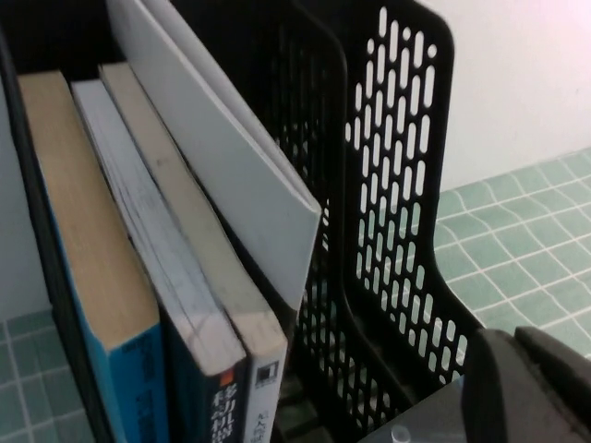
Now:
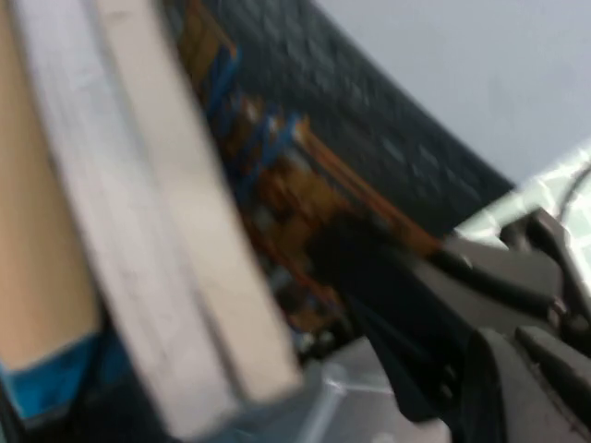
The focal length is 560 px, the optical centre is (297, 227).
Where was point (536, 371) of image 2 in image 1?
on the gripper
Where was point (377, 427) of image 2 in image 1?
out of view
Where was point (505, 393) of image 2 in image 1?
on the gripper
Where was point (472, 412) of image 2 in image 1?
on the gripper
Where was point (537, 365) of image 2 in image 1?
on the gripper
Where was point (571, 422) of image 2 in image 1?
on the gripper
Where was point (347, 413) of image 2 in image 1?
out of view
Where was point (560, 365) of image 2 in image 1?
on the gripper
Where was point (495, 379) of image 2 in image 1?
on the gripper
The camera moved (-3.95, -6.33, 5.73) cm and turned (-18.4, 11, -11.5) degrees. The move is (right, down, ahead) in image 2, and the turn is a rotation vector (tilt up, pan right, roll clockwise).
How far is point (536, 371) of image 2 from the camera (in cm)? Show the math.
Match in image 1: it moves with the camera, so can't triangulate
Depth ~ 9.3 cm
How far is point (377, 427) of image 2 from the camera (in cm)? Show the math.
Match in image 1: out of view, so can't triangulate
Depth ~ 30.7 cm
